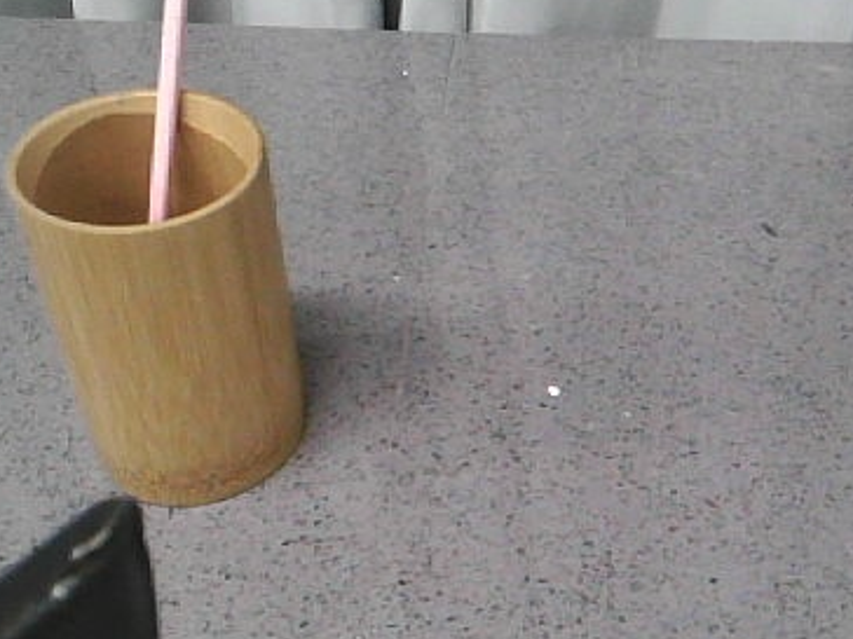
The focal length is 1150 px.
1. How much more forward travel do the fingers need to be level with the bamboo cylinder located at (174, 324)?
23.1 centimeters
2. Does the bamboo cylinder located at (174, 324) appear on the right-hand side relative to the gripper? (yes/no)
No
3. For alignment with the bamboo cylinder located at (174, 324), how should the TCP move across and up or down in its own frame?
Left: 11.2 centimeters, then down: 7.5 centimeters
